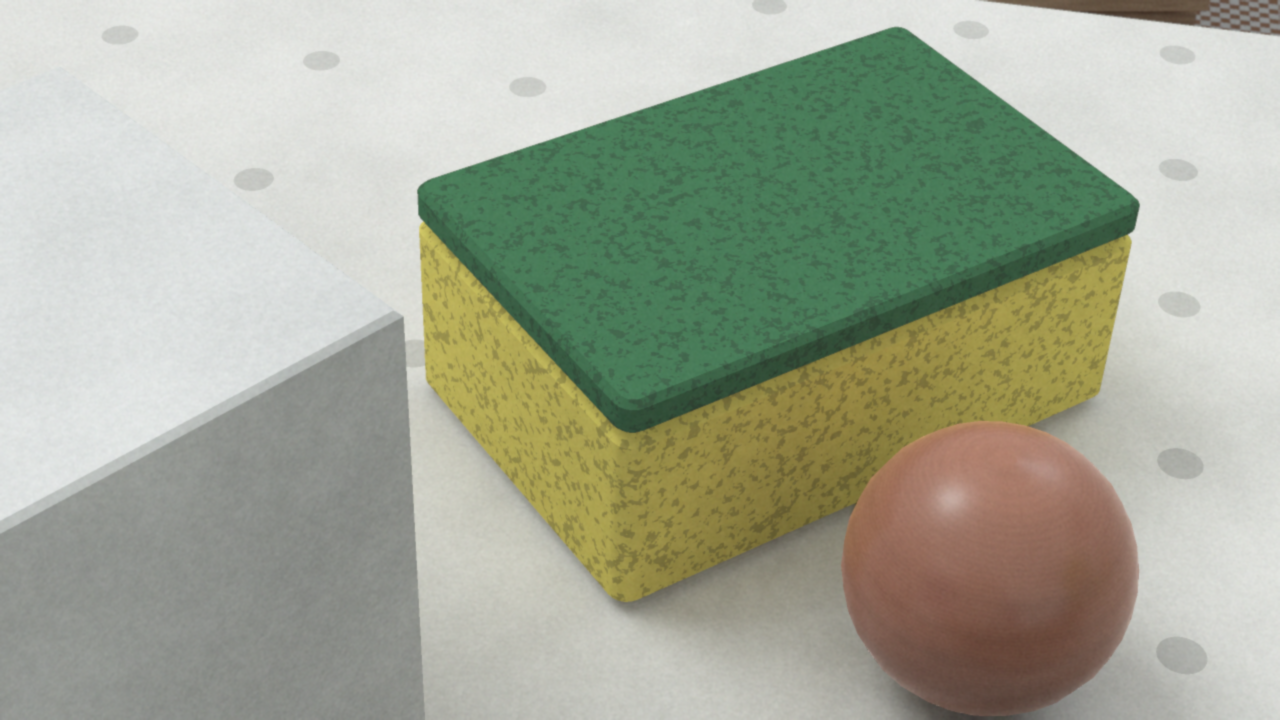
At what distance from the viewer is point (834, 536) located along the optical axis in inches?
12.84

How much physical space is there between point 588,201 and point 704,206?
0.057 feet

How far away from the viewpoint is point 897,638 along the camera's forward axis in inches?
11.10

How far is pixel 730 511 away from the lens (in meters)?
0.31

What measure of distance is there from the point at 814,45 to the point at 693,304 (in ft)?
0.47

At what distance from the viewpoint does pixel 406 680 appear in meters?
0.28

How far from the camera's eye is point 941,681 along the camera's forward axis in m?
0.28

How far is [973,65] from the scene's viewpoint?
16.94 inches

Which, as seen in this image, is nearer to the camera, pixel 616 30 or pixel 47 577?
pixel 47 577

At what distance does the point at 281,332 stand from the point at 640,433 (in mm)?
71

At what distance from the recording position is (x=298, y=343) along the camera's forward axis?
0.23m

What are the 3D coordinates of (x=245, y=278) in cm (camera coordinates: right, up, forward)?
(-4.4, 0.9, 24.3)

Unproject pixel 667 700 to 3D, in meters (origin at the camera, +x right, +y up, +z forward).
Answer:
(0.004, -0.047, 0.300)

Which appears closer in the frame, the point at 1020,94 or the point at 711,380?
the point at 711,380

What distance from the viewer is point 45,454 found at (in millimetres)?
219

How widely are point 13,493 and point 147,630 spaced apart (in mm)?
27

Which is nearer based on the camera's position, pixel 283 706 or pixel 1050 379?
pixel 283 706
